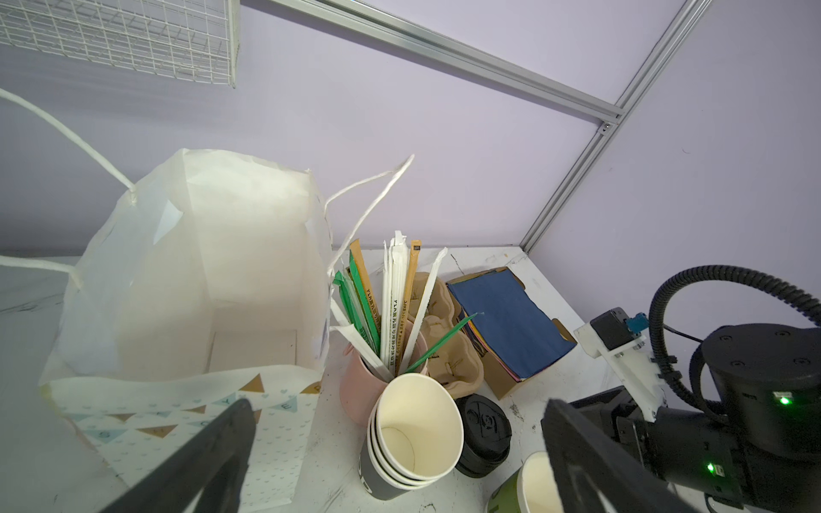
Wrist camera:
- the gift bag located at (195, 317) from gripper fingertips: 33 cm
- L/R of the green paper cup w.r.t. gripper: Right
- forward reach from fingertips to the green paper cup: 11 cm
- EE-frame vertical error the green paper cup: 28 cm down
